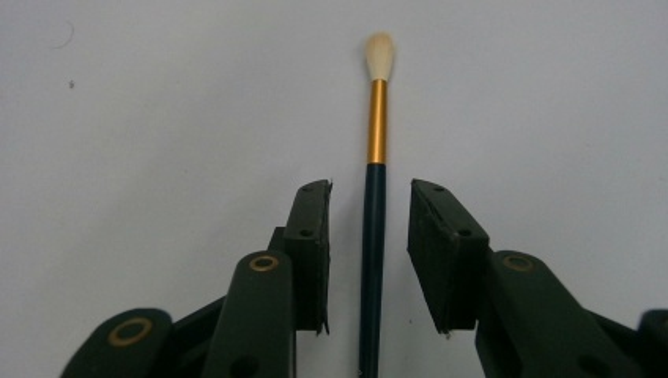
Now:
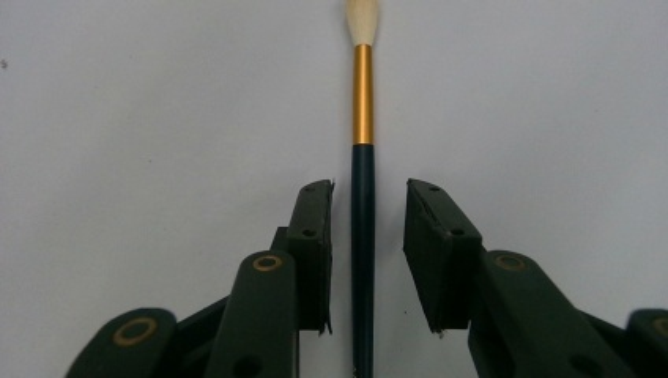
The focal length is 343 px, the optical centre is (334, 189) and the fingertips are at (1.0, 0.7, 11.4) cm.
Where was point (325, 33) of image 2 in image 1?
[346, 70]
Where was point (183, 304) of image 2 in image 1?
[181, 305]
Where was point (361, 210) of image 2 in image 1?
[372, 223]
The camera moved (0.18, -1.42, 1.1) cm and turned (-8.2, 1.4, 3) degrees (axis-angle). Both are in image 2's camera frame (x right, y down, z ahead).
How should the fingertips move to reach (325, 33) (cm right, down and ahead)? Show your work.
Match in image 1: (346, 70)
Lens distortion: small
Without the rotation = (346, 70) rotated by (8.2, -1.4, -3) degrees = (330, 11)
Shift in y = 11 - 33 = -22 px
Pixels from centre = 11 - 189 = -178 px
Depth = (focal length * move down - pixels from centre * move ahead) / shift = (343 * (-1.42) - (-178) * 1.1) / (-22) = (-487.06 - (-195.8)) / (-22) = -291.26 / (-22) = 13.2 cm
Right of the camera = (x - centre x) * depth / focal length = (325 - 334) * 13.2 / 343 = -0.3 cm
Down from the camera = (y - centre y) * depth / focal length = (33 - 189) * 13.2 / 343 = -6.0 cm
From the fingertips = (right, down, depth) - fingertips = (-0.3, -6.0, 13.2) - (1.0, 0.7, 11.4) = (-1.3, -6.7, 1.8) cm
Is that point where the fingertips would close? no
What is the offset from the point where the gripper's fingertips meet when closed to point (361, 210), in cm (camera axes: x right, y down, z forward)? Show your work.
Match in image 1: (372, 223)
Lens distortion: small
Without the rotation = (372, 223) rotated by (8.2, -1.4, -3) degrees = (364, 172)
Shift in y = 172 - 210 = -38 px
Pixels from centre = 172 - 189 = -17 px
Depth = (focal length * move down - pixels from centre * move ahead) / shift = (343 * (-1.42) - (-17) * 1.1) / (-38) = (-487.06 - (-18.7)) / (-38) = -468.36 / (-38) = 12.3 cm
Right of the camera = (x - centre x) * depth / focal length = (361 - 334) * 12.3 / 343 = 1.0 cm
Down from the camera = (y - centre y) * depth / focal length = (210 - 189) * 12.3 / 343 = 0.8 cm
From the fingertips = (right, down, depth) - fingertips = (1.0, 0.8, 12.3) - (1.0, 0.7, 11.4) = (0.0, 0.1, 0.9) cm
Is that point where the fingertips would close? maybe
